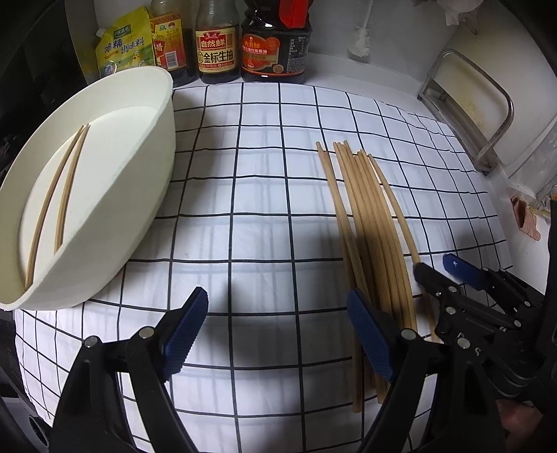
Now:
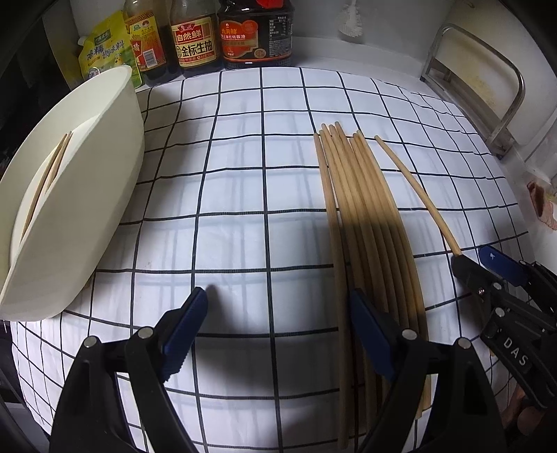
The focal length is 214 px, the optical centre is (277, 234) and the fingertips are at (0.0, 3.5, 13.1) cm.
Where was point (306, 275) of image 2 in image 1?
[322, 266]
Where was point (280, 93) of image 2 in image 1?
[296, 109]
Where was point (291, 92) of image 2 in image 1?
[306, 109]
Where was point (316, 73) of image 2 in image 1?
[327, 93]
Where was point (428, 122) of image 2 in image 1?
[421, 142]
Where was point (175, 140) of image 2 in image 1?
[203, 144]
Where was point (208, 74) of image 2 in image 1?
[230, 83]
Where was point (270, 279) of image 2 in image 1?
[295, 268]
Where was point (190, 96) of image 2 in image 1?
[213, 103]
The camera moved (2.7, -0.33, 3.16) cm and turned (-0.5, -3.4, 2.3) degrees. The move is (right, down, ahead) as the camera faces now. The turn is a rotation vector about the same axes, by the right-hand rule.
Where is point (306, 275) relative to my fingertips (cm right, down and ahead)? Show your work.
Same point in image 1: (322, 266)
Lens distortion: small
With the camera's turn undone = (322, 266) rotated by (0.5, 3.4, -2.3) degrees = (337, 262)
Shift in x = 337 - 306 = 31 px
Pixels from centre = 337 - 277 = 60 px
Depth = (focal length * move right - pixels from centre * move ahead) / shift = (214 * 2.7 - 60 * 3.16) / 31 = (577.8 - 189.6) / 31 = 388.2 / 31 = 12.5 cm
Right of the camera = (x - centre x) * depth / focal length = (306 - 277) * 12.5 / 214 = 1.7 cm
Down from the camera = (y - centre y) * depth / focal length = (275 - 234) * 12.5 / 214 = 2.4 cm
From the fingertips = (right, down, depth) - fingertips = (1.7, 2.4, 12.5) - (0.0, 3.5, 13.1) = (1.7, -1.1, -0.6) cm
Would the fingertips close on that exact spot? maybe
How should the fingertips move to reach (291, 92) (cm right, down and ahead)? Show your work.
Same point in image 1: (306, 109)
Lens distortion: too large to triangulate
Estimated depth: about 19.3 cm
Right of the camera: about 1.4 cm
Down from the camera: about -15.2 cm
From the fingertips = (right, down, depth) - fingertips = (1.4, -15.2, 19.3) - (0.0, 3.5, 13.1) = (1.4, -18.7, 6.2) cm
Would the fingertips close on that exact spot? no
